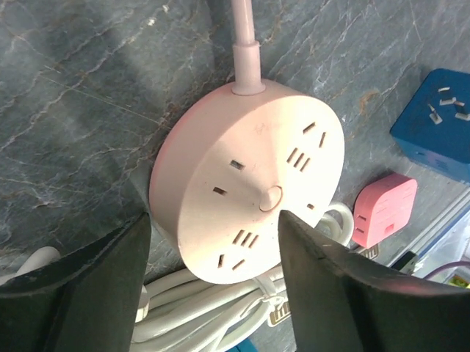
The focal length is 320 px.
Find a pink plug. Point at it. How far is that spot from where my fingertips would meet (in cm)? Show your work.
Where the fingertips would meet: pixel (211, 216), depth ≈ 14.9 cm
Pink plug: pixel (385, 202), depth ≈ 25.8 cm
Ahead = object depth − fingertip depth = 25.8 − 14.9 = 10.9 cm
Right of the fingertips ≈ 14.0 cm
Down from the fingertips ≈ 0.2 cm
Distance = √(ahead² + right² + down²) = √(10.9² + 14.0² + 0.2²) = 17.7 cm
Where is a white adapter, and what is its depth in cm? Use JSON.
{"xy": [248, 164], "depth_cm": 13.1}
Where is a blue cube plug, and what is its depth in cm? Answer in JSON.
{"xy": [452, 133], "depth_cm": 21.3}
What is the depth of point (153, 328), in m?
0.163
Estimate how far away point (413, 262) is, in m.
0.422
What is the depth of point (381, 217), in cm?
26.4
